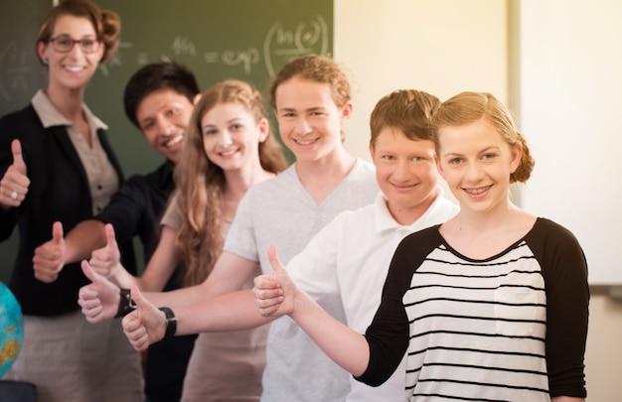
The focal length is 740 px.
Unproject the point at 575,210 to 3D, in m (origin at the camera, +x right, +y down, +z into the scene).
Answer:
(1.18, 0.04, 3.32)

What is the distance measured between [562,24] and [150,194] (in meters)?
1.97

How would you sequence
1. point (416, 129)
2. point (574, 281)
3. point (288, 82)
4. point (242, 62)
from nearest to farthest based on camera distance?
point (574, 281) < point (416, 129) < point (288, 82) < point (242, 62)

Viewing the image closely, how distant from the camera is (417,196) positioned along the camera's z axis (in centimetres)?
185

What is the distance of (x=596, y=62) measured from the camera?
3.30m

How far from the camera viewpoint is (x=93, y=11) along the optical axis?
3064 millimetres

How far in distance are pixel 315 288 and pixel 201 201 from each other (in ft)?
3.04

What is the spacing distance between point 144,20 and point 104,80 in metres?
0.34

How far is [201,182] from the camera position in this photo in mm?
2760

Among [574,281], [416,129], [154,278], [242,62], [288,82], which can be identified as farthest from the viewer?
[242,62]

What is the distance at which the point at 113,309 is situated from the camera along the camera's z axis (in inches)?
87.5

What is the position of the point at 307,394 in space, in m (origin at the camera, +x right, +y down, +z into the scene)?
(-0.01, 0.56, 2.13)

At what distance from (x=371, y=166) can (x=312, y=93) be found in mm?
289

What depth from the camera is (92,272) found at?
7.07 feet

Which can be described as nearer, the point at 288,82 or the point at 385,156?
the point at 385,156

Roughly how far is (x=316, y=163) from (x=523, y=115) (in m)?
1.46

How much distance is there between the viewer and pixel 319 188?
7.43 feet

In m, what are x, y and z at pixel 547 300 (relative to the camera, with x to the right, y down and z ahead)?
(0.47, 0.20, 1.46)

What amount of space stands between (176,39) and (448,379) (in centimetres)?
248

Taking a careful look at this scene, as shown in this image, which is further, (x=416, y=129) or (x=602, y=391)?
(x=602, y=391)

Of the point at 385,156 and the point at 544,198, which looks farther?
the point at 544,198

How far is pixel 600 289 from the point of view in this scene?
3.27 m

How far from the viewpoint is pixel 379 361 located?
5.28 ft
